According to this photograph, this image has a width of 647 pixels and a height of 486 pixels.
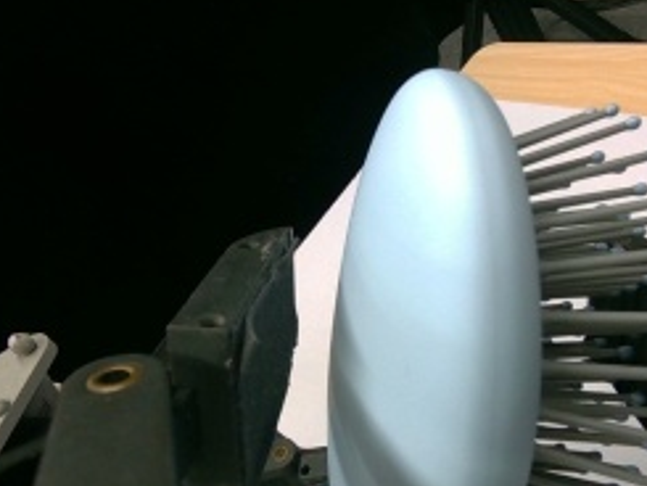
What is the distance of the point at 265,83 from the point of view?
1233 millimetres

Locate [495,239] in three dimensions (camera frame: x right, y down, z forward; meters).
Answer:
(0.019, 0.000, 0.063)

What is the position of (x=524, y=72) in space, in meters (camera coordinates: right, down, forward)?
(0.199, -0.169, 0.547)

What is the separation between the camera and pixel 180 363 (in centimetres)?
7.4

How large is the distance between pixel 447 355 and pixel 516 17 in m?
1.580

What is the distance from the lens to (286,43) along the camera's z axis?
4.079 ft

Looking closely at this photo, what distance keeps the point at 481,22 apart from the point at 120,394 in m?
1.540

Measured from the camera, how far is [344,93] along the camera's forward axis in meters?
1.379

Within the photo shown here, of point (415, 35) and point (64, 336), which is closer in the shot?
point (64, 336)

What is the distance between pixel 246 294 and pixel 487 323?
35mm

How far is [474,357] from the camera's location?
0.204 feet

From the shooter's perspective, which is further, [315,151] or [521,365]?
[315,151]

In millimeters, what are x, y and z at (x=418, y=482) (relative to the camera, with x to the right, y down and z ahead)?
(11, 28, 67)

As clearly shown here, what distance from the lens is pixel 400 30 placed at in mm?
1447

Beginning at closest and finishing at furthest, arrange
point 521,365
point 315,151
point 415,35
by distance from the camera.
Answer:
1. point 521,365
2. point 315,151
3. point 415,35

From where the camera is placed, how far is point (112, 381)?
0.239ft

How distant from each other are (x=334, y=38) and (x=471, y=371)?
52.93 inches

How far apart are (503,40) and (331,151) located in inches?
23.00

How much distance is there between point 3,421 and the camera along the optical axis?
14.6cm

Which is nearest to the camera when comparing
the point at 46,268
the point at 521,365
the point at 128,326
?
the point at 521,365

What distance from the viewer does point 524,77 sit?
54.1 cm

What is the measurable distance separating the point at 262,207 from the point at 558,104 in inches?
34.94
